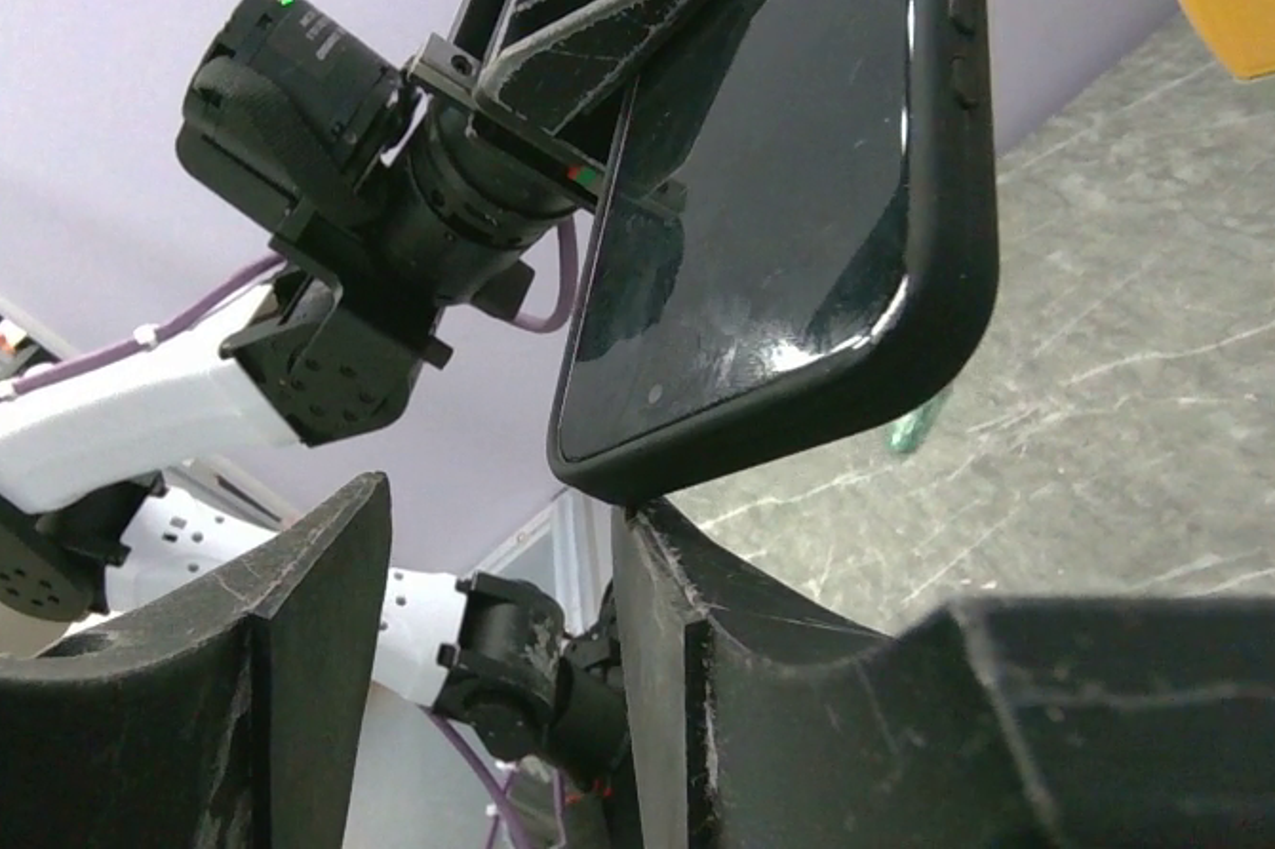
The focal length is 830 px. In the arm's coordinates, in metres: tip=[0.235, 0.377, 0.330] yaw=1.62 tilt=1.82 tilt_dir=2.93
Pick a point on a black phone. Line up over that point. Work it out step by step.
Black phone: pixel (790, 296)
Spot straight below the gripper: below the picture
Error right in the picture ≈ 0.061 m
Error up in the picture ≈ -0.032 m, after correcting for the viewing angle (in raw pixels, the point is above the landing spot)
Picture right, in the arm's axes = (cos(yaw), sin(yaw)) = (cos(1.62), sin(1.62)) = (-0.049, 0.999)
Picture up, in the arm's axes = (-sin(yaw), cos(yaw)) = (-0.999, -0.049)
Move = error right × picture right + error up × picture up = 0.061 × (-0.049, 0.999) + (-0.032) × (-0.999, -0.049) = (0.029, 0.063) m
Target = tip + move = (0.235, 0.377) + (0.029, 0.063) = (0.264, 0.440) m
Length of the move = √(0.029² + 0.063²) = 0.069 m
Lined up before the move (within 0.02 m)? 0.069 ≥ 0.02, so no
